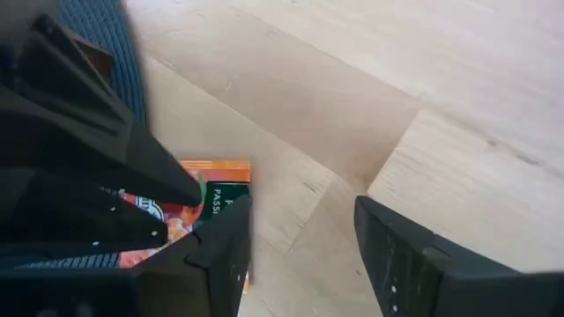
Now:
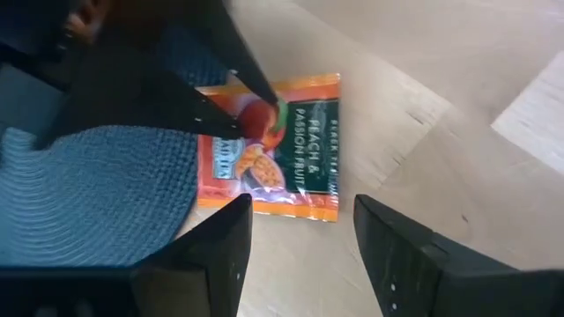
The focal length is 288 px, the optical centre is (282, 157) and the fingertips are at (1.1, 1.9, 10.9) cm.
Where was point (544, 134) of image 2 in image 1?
[405, 197]
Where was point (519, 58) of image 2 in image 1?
[380, 136]
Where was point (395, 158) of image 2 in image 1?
[298, 224]
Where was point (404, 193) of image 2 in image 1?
[308, 254]
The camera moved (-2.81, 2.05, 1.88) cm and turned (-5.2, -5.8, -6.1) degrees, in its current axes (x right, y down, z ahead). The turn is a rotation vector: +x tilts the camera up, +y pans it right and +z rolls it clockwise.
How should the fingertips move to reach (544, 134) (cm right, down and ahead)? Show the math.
Match in image 1: (405, 197)
Lens distortion: small
Corrected for the turn = (405, 197) rotated by (5.2, 5.8, 6.1) degrees = (436, 187)
Shift in x = 436 - 544 = -108 px
Pixels from centre = 436 - 282 = 154 px
Depth = (focal length * move right - pixels from centre * move ahead) / shift = (288 * (-2.81) - 154 * 1.88) / (-108) = (-809.28 - 289.52) / (-108) = -1098.8 / (-108) = 10.2 cm
Right of the camera = (x - centre x) * depth / focal length = (544 - 282) * 10.2 / 288 = 9.3 cm
Down from the camera = (y - centre y) * depth / focal length = (134 - 157) * 10.2 / 288 = -0.8 cm
Offset = (right, down, depth) - fingertips = (9.3, -0.8, 10.2) - (1.1, 1.9, 10.9) = (8.2, -2.7, -0.7) cm
Between the fingers? no
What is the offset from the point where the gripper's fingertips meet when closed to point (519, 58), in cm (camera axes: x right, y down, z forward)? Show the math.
Match in image 1: (380, 136)
Lens distortion: small
Corrected for the turn = (380, 136) rotated by (5.2, 5.8, 6.1) degrees = (418, 121)
Shift in x = 418 - 519 = -101 px
Pixels from centre = 418 - 282 = 136 px
Depth = (focal length * move right - pixels from centre * move ahead) / shift = (288 * (-2.81) - 136 * 1.88) / (-101) = (-809.28 - 255.68) / (-101) = -1064.96 / (-101) = 10.5 cm
Right of the camera ≈ 8.8 cm
Down from the camera ≈ -3.7 cm
Offset = (right, down, depth) - fingertips = (8.8, -3.7, 10.5) - (1.1, 1.9, 10.9) = (7.7, -5.6, -0.4) cm
Between the fingers? no
